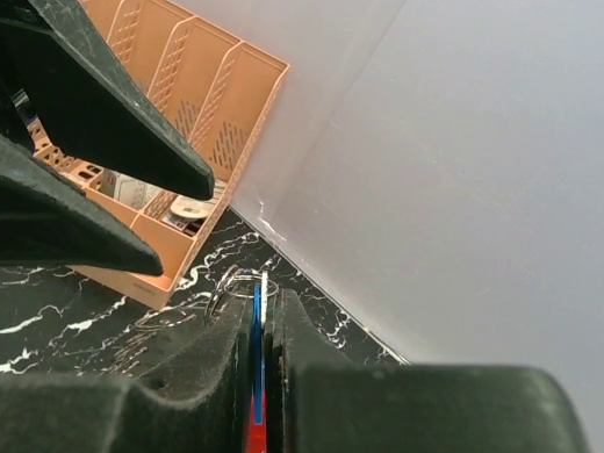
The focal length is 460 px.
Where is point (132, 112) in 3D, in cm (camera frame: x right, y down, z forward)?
(-5.8, -3.9, 15.6)

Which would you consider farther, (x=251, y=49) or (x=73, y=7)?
(x=251, y=49)

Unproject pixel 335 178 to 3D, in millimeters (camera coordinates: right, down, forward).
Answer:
(53, -78, 750)

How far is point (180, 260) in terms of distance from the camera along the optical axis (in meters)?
0.629

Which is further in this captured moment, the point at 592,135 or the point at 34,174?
the point at 592,135

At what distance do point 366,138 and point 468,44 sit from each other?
18.7cm

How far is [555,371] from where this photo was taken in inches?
25.39

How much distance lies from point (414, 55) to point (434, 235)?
257 millimetres

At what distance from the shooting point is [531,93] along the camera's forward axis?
1.894 ft

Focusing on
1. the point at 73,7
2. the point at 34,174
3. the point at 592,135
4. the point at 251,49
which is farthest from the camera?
the point at 251,49

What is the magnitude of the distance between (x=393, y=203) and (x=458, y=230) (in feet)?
0.341

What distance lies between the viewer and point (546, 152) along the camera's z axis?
1.918 feet

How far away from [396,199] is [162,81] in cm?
40.1

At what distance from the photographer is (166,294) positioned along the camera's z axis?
0.588m

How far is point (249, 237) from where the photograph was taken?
2.641ft

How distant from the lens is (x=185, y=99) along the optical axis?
76.9cm

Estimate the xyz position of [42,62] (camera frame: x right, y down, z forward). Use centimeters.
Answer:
(-8.8, -5.5, 15.3)

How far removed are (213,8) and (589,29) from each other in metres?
0.563

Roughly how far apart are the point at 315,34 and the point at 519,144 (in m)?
0.338

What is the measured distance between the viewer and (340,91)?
2.322 feet

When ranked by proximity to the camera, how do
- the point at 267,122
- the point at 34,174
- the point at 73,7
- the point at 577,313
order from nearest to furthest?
the point at 34,174, the point at 73,7, the point at 577,313, the point at 267,122

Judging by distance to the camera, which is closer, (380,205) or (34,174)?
(34,174)

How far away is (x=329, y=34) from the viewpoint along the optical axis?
0.693 meters
